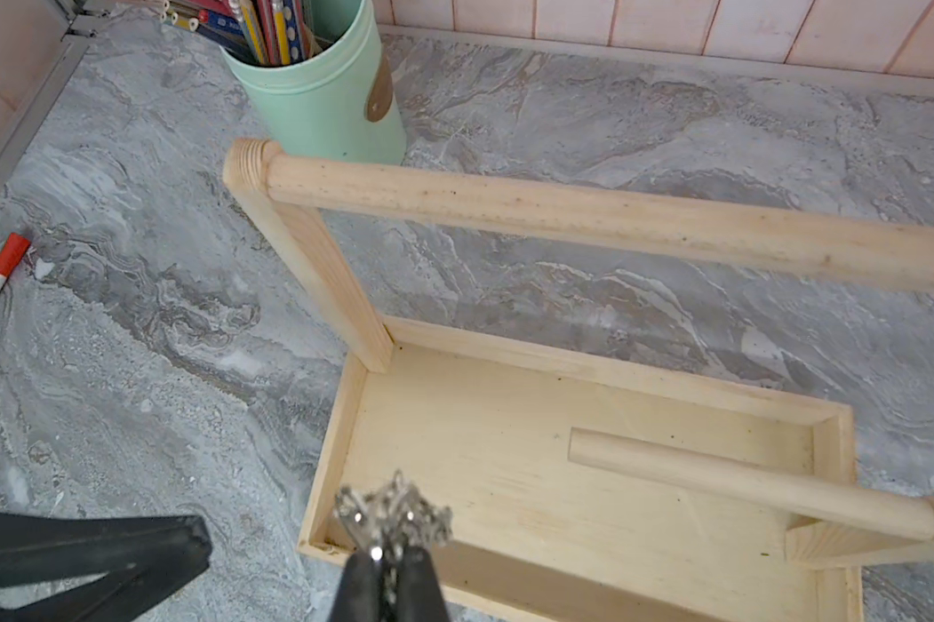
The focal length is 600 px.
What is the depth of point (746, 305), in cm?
41.7
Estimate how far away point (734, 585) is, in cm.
34.9
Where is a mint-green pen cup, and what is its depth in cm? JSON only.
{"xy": [327, 107], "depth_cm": 41.5}
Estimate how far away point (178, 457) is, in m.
0.456
